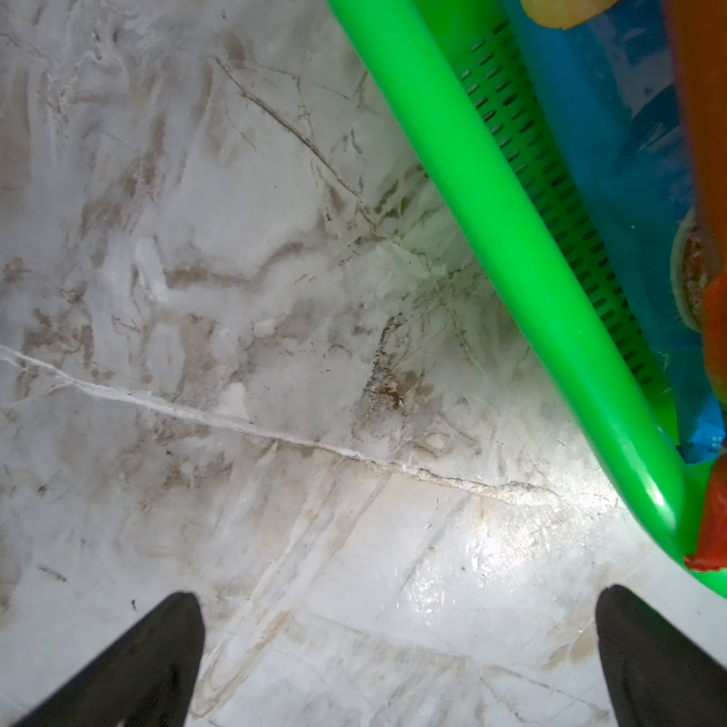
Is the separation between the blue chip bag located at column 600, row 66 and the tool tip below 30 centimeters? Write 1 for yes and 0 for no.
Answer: 1
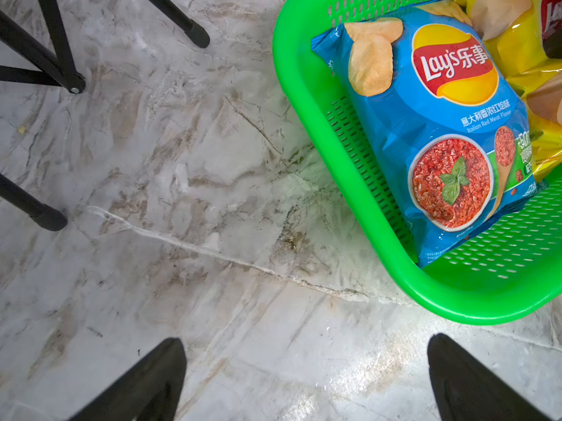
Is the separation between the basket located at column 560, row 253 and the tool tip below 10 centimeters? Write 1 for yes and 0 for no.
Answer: 0
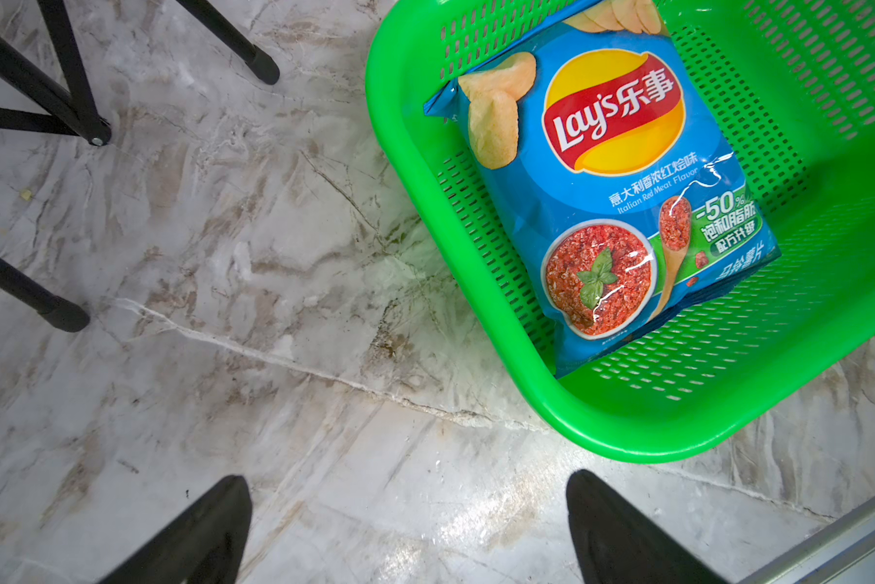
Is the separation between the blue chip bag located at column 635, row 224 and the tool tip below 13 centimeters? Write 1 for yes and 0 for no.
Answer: 0
